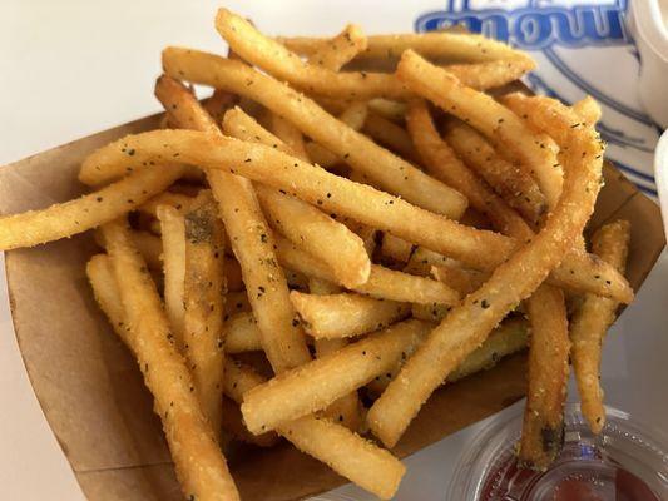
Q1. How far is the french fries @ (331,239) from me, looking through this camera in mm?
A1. 270

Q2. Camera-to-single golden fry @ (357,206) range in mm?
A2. 275

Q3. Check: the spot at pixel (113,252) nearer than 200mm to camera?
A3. No.

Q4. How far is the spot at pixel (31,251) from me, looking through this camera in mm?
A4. 311

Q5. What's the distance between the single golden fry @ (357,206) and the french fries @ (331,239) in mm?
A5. 11

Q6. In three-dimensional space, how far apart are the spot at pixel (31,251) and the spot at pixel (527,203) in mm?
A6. 126

